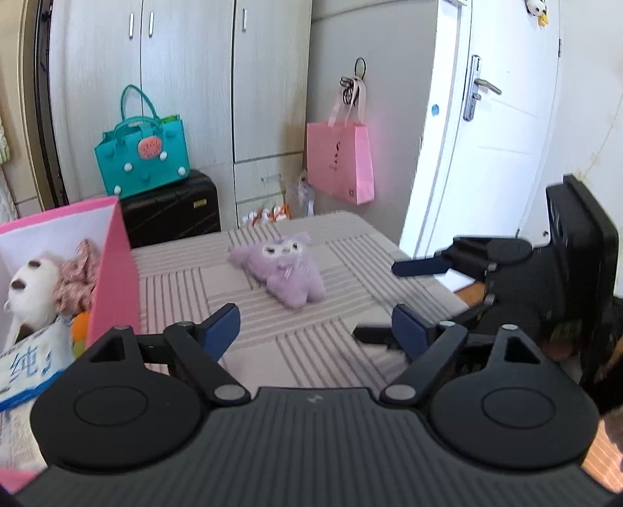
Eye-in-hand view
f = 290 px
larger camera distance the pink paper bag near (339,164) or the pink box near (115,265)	The pink paper bag
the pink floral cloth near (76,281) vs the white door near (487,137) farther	The white door
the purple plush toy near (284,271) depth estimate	31.3 cm
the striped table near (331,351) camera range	26.2 cm
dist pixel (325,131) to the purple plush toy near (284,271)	82.0 cm
